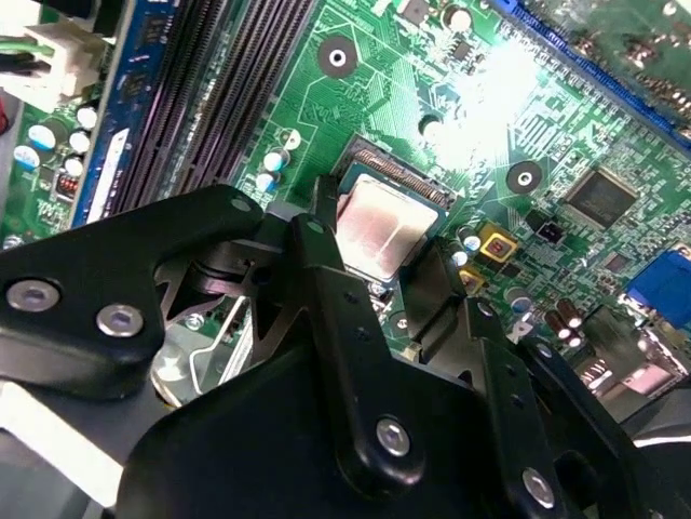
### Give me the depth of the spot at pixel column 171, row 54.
122 millimeters

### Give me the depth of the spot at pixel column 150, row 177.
142 millimeters

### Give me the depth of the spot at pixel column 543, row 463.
74 millimeters

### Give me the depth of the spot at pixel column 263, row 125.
140 millimeters

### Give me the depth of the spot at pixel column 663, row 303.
157 millimeters

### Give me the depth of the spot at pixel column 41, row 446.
61 millimeters

